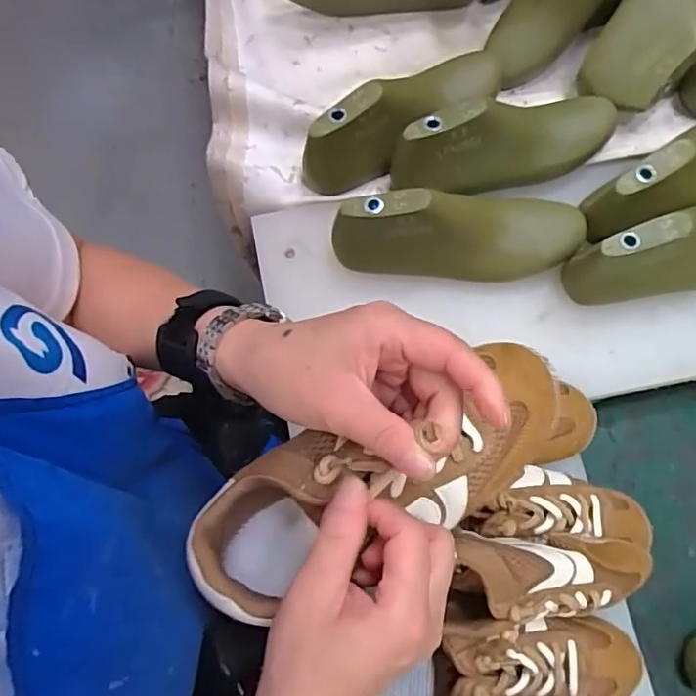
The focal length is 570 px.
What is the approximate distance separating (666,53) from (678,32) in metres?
0.018

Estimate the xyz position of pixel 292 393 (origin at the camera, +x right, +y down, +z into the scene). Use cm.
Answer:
(-2.5, 2.1, 26.1)

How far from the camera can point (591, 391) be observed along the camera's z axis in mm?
527

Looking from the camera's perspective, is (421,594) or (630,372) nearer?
(421,594)

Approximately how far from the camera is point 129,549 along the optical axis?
9.88 inches

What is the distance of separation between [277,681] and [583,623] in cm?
28.2

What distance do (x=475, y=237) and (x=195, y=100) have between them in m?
1.329

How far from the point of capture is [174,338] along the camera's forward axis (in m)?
0.312

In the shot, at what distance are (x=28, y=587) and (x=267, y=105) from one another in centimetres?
50.5

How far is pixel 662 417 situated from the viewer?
1.819ft

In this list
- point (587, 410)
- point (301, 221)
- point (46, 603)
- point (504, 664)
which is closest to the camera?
point (46, 603)

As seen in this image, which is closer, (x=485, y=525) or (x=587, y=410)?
(x=485, y=525)

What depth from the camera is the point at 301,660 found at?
24.3 cm

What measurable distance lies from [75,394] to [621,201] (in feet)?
1.522

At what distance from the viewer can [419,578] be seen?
0.794 ft

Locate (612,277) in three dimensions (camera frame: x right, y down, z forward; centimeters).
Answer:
(22.9, -6.1, 49.8)

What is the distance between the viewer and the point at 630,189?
0.495 m

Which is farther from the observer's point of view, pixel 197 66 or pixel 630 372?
pixel 197 66

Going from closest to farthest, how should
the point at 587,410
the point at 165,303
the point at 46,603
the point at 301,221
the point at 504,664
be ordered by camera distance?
the point at 46,603 → the point at 165,303 → the point at 504,664 → the point at 587,410 → the point at 301,221

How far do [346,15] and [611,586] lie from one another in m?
0.613

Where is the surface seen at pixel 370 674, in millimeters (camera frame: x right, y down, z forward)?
(10, 136, 238)

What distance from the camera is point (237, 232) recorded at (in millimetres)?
640

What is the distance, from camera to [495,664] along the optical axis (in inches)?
15.61
